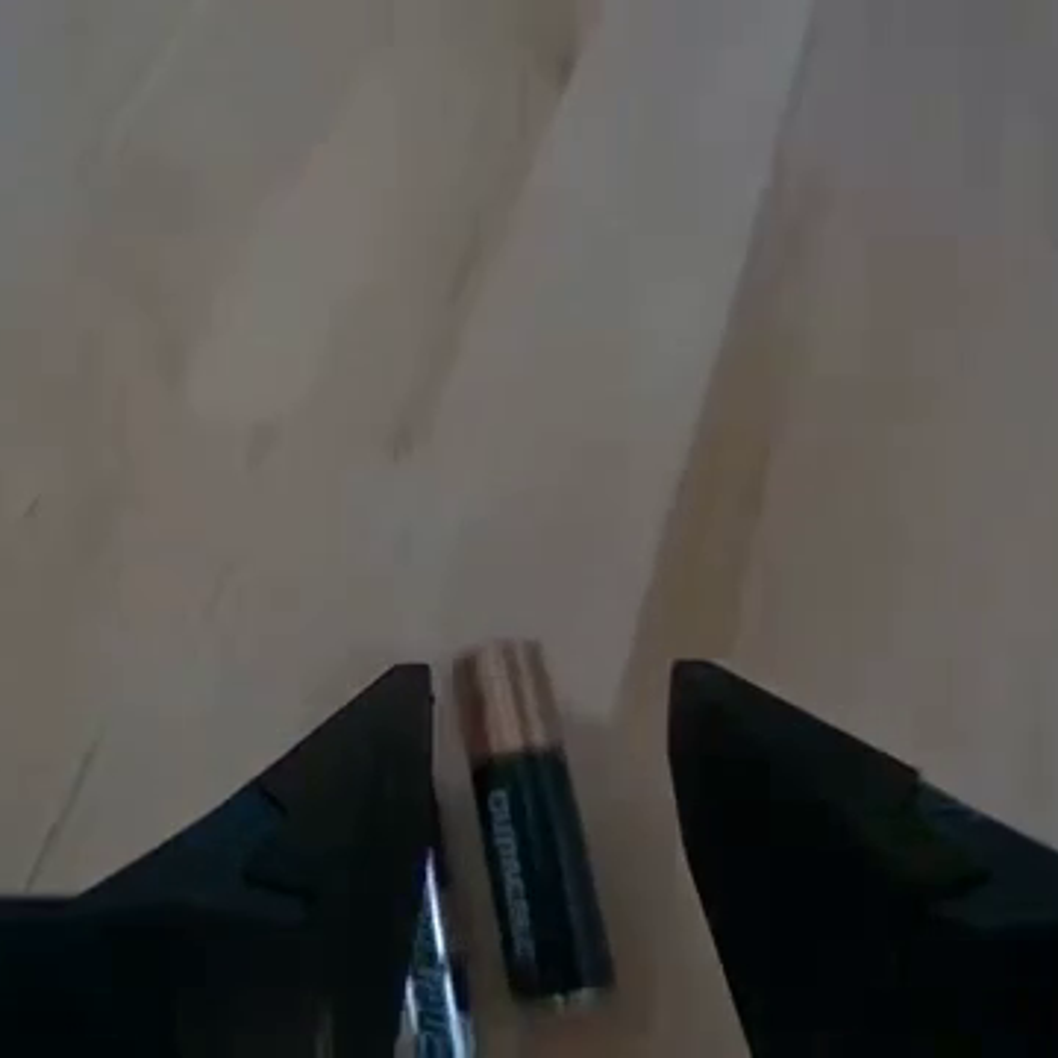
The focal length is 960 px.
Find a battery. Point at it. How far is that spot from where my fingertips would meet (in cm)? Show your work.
Where the fingertips would meet: pixel (542, 698), depth ≈ 10.9 cm
Battery: pixel (553, 944), depth ≈ 12.3 cm
Forward = object depth - fingertip depth = 12.3 - 10.9 = 1.4 cm
Right of the fingertips ≈ 0.3 cm
Down from the fingertips ≈ 3.5 cm
Distance = sqrt(forward^2 + right^2 + down^2) = sqrt(1.4^2 + 0.3^2 + 3.5^2) = 3.8 cm
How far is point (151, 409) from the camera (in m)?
0.175
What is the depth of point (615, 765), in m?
0.143
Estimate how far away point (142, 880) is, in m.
0.061
